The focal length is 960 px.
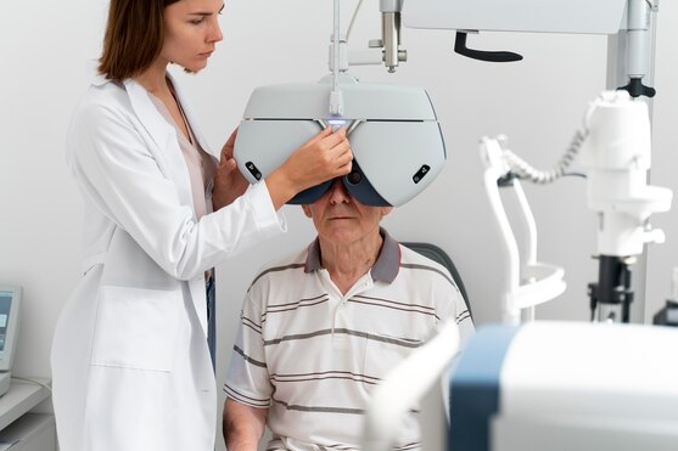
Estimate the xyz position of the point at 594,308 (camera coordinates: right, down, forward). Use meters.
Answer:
(0.31, 0.10, 1.16)

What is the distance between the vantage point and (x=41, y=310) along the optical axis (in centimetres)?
280

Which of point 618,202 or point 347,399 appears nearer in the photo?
point 618,202

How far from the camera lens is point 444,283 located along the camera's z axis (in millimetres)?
1940

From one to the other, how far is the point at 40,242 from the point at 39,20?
0.63 metres

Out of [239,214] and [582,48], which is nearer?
[239,214]

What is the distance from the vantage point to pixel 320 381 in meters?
1.93

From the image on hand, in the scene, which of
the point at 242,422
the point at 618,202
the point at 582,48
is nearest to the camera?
the point at 618,202

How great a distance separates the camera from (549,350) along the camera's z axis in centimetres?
94

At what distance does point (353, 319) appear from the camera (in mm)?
1937

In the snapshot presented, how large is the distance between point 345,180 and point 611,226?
75 cm

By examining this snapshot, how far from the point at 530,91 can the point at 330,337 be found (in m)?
0.91

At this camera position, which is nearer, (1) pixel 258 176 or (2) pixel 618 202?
(2) pixel 618 202

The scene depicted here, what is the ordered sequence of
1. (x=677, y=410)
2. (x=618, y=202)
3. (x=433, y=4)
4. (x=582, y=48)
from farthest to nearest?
(x=582, y=48)
(x=433, y=4)
(x=618, y=202)
(x=677, y=410)

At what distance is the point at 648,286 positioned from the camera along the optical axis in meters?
2.46

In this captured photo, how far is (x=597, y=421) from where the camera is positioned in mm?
859

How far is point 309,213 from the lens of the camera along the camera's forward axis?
2.05m

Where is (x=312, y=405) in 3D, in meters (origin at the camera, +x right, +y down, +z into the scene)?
(-0.05, 0.36, 1.93)

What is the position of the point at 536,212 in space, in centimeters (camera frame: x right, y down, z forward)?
(51, -3, 249)

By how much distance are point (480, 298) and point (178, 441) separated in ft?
3.35

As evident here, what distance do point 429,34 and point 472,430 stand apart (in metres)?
1.73

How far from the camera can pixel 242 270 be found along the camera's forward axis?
2.67 m

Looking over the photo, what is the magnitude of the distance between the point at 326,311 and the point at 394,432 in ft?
3.71
